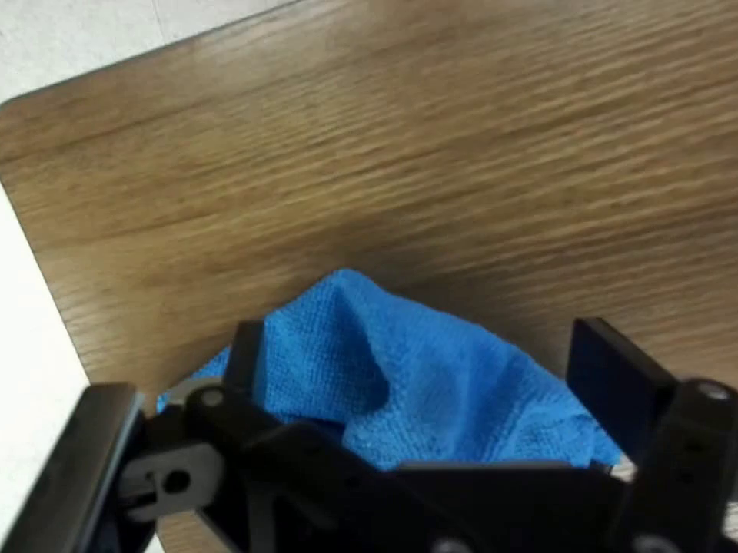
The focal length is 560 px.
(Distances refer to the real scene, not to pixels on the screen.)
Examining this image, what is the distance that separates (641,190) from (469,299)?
0.073 metres

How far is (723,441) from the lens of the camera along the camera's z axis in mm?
97

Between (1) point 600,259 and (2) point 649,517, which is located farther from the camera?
(1) point 600,259

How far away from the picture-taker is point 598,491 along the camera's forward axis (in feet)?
0.303

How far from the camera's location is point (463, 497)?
0.294ft

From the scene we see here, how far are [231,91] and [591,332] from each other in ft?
0.473

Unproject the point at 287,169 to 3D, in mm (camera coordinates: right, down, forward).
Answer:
(-31, -40, 210)

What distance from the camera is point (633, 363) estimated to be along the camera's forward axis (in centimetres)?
13.5

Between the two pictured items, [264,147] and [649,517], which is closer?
[649,517]

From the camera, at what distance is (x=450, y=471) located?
9.6 cm

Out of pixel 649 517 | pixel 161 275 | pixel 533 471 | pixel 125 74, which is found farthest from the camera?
pixel 161 275

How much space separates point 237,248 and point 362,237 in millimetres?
49

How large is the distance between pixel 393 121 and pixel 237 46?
62 millimetres

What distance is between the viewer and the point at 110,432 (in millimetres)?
98

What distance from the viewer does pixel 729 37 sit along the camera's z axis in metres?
0.199

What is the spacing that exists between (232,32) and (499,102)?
0.097m

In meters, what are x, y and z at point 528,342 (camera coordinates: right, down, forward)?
(0.063, 0.026, 0.230)

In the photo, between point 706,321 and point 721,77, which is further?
point 706,321

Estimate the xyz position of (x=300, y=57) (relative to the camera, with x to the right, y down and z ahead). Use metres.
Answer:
(-0.025, -0.078, 0.199)

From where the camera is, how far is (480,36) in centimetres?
19.8

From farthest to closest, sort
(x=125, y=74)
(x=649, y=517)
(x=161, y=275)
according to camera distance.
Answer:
(x=161, y=275), (x=125, y=74), (x=649, y=517)

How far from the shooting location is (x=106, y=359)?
0.758 feet

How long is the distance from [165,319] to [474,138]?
140 millimetres
